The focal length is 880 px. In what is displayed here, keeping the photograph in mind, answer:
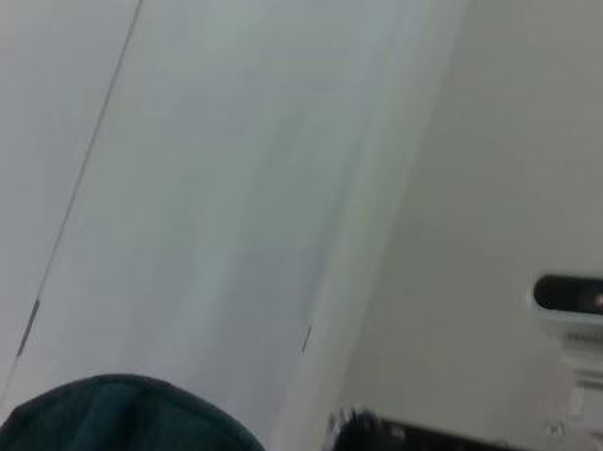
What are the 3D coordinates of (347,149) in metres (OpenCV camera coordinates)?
(0.064, -0.106, 1.223)

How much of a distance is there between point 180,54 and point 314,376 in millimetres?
824

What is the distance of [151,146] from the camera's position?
719mm

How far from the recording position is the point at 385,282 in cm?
165.2

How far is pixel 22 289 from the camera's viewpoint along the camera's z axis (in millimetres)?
621

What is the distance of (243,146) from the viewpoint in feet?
2.916

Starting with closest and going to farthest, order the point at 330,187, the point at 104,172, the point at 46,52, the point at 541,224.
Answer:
the point at 46,52
the point at 104,172
the point at 330,187
the point at 541,224

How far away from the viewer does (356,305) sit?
155.9cm

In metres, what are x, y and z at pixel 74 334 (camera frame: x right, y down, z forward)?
(-0.183, 0.088, 0.707)

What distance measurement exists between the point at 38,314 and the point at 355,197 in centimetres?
74.9

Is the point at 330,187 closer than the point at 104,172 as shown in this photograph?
No

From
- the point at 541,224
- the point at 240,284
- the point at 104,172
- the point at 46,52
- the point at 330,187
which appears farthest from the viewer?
the point at 541,224

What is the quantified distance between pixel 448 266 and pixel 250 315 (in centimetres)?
65.6

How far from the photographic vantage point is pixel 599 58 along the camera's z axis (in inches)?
63.08

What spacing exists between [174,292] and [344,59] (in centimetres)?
40.3

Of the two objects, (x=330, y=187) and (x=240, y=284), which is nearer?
(x=240, y=284)

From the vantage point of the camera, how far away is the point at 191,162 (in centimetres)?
79.6

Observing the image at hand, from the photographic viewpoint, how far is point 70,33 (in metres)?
0.576

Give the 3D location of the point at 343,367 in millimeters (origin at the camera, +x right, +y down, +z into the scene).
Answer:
(75, 257, 1610)

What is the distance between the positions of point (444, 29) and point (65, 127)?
1037mm

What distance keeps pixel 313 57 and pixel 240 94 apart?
17.2 cm

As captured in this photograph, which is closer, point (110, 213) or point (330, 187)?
point (110, 213)

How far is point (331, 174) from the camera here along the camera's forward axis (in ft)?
3.899
